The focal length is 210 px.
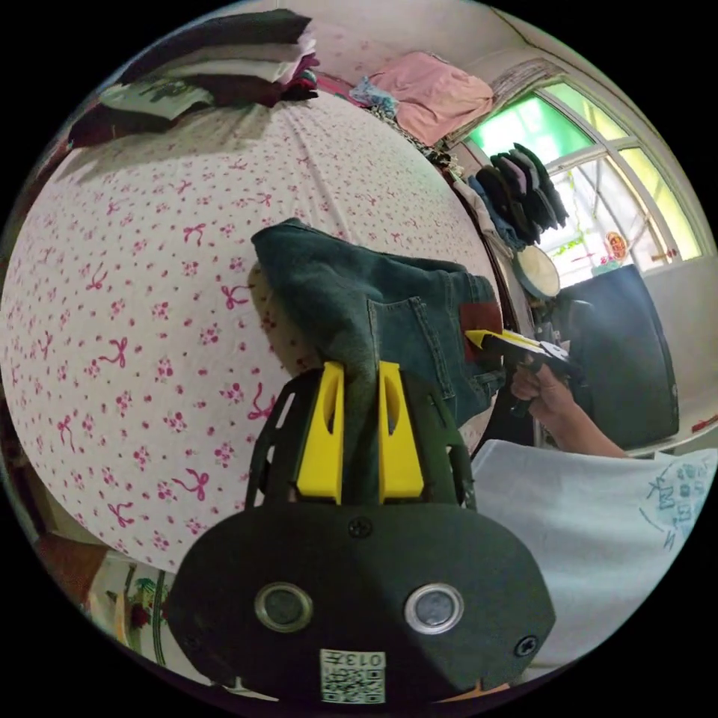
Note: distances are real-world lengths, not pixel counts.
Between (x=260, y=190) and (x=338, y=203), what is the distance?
0.139 metres

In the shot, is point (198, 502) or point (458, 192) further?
point (458, 192)

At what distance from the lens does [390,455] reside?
0.234 ft

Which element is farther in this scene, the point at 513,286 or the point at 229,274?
the point at 513,286

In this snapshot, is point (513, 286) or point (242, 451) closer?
point (242, 451)

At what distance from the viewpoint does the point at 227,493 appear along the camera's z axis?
6.37 inches

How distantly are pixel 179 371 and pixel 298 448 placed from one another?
17.7 cm

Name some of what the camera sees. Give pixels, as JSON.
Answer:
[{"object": "bed", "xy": [134, 299]}, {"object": "blue long pants", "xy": [390, 315]}]

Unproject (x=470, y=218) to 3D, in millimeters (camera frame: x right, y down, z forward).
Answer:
(493, -670, 746)

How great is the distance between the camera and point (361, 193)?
353mm

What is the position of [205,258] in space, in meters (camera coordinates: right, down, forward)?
(-0.179, -0.123, 0.182)

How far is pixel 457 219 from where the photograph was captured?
25.05 inches

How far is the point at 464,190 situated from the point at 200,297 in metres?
1.136

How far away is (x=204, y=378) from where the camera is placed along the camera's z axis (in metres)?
0.172

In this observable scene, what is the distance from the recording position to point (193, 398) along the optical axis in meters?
0.162

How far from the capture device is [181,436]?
5.85 inches

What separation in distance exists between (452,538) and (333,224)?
38.1cm

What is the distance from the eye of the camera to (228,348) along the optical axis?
0.621 ft
